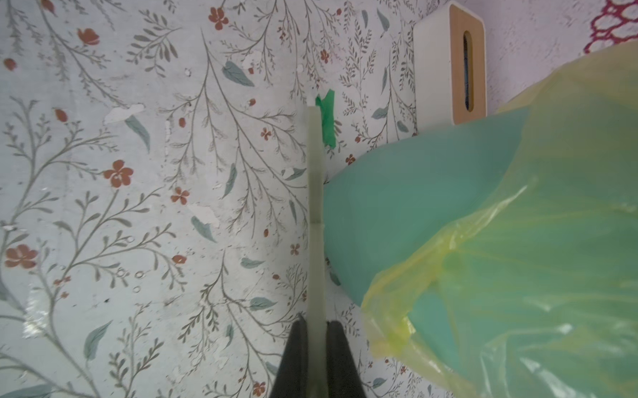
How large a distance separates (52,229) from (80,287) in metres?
0.045

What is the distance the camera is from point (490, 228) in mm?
119

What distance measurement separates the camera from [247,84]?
0.252m

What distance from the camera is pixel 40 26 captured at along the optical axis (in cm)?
17.0

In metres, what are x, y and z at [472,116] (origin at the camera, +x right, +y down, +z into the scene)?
(0.256, -0.128, 0.402)

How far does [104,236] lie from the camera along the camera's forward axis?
0.629 ft

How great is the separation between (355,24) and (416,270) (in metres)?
0.325

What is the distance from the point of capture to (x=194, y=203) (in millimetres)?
227

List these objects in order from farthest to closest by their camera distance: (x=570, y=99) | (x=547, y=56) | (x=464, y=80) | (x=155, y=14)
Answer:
(x=547, y=56), (x=464, y=80), (x=155, y=14), (x=570, y=99)

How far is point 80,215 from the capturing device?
7.23 inches

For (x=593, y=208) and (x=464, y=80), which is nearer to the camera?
(x=593, y=208)

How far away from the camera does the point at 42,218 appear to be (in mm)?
173

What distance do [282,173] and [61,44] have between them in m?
0.195

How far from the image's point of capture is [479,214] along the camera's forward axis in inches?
4.86

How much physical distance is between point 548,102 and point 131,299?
31.5 cm

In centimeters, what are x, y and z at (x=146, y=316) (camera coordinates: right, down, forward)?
(-14.9, 9.6, 20.8)

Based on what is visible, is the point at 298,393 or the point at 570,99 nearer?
the point at 298,393

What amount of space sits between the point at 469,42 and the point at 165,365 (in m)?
0.573

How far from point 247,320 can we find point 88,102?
0.748ft

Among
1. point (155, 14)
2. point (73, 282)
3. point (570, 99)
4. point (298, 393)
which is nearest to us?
point (298, 393)

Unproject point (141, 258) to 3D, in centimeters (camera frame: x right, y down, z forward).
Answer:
(-15.1, 4.8, 20.6)

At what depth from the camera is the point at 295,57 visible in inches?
11.15

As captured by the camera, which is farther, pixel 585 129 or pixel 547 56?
pixel 547 56
